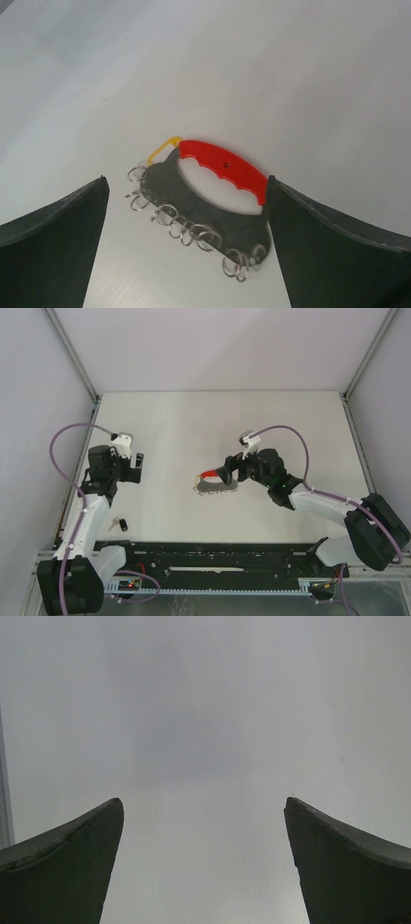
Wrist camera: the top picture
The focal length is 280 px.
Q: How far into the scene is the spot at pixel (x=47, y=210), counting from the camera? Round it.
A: About 0.10 meters
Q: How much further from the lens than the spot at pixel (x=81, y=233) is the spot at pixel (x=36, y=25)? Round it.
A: About 0.35 meters
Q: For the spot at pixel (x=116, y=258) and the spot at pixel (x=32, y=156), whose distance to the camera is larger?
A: The spot at pixel (x=32, y=156)
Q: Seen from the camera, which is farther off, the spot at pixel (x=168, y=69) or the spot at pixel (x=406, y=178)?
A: The spot at pixel (x=168, y=69)
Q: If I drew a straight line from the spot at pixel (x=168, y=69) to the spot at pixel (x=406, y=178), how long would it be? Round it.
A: About 0.28 meters
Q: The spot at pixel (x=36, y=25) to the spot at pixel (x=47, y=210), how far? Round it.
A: About 0.50 meters
